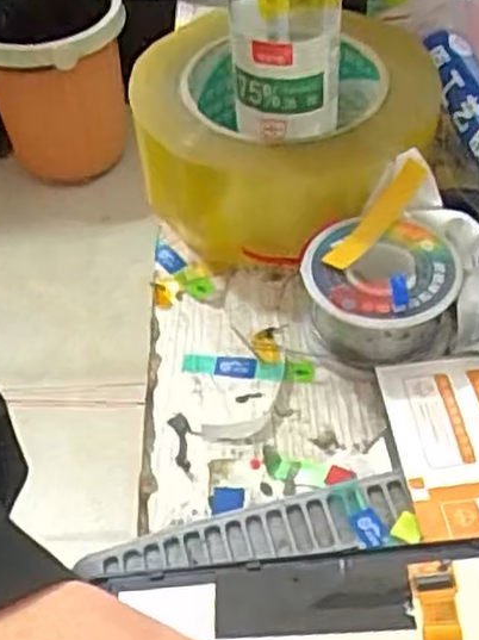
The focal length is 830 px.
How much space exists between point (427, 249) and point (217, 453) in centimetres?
10.4

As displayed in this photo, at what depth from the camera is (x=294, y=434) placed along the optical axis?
0.282m

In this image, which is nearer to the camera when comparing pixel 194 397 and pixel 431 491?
pixel 431 491

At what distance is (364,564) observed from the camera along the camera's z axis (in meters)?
0.229

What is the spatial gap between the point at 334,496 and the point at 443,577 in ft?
0.147

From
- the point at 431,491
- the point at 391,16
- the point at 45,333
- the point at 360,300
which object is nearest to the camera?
the point at 431,491

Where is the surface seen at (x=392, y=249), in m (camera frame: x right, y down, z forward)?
(0.054, -0.025, 0.297)

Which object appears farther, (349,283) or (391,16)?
(391,16)

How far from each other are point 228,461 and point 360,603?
7.1cm

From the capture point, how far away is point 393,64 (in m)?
0.349

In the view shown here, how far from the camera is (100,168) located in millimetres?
1629

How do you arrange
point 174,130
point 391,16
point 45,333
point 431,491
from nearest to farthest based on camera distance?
1. point 431,491
2. point 174,130
3. point 391,16
4. point 45,333

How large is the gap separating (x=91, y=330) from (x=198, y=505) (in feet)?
3.494

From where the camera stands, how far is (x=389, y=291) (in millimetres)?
278

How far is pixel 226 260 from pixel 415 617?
0.552 ft

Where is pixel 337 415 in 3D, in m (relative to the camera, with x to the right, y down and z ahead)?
(0.034, 0.033, 0.286)

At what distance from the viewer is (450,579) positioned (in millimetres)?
224

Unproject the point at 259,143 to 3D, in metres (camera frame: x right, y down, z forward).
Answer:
(0.008, -0.066, 0.320)

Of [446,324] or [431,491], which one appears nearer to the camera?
[431,491]

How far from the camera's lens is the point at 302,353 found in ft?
0.996

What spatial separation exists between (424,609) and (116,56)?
1.368 metres

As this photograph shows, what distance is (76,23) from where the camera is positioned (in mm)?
1676

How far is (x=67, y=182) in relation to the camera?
1651 mm
